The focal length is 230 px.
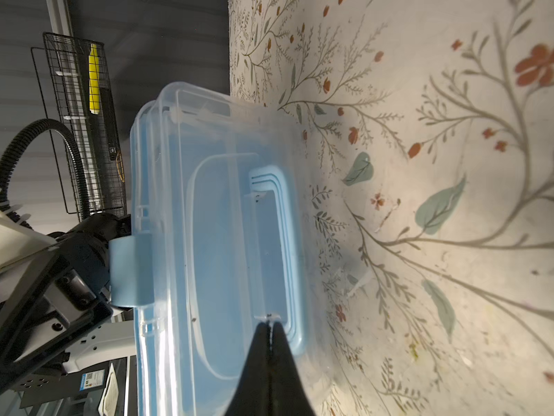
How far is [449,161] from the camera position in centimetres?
10.8

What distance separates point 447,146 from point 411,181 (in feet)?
0.077

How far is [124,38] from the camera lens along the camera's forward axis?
0.550m

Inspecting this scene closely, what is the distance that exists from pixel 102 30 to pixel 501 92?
0.754 meters

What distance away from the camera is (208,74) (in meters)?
0.634

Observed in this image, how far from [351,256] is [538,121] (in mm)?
124

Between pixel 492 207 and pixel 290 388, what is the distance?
9.9 cm

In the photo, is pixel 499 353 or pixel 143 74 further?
pixel 143 74

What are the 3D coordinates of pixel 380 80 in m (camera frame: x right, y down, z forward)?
(0.064, -0.074, 0.144)

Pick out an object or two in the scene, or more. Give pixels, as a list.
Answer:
- blue box (219,234)

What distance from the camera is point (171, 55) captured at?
0.594m

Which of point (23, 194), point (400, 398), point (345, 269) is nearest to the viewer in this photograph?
point (400, 398)

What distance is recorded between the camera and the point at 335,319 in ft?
0.695

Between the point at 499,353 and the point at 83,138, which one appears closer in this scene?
the point at 499,353

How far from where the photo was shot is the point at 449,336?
0.378 ft

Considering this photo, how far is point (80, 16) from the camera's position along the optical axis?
1.680ft

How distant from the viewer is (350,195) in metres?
0.179

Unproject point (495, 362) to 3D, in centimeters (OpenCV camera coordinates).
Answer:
(8.8, 5.8, 9.8)
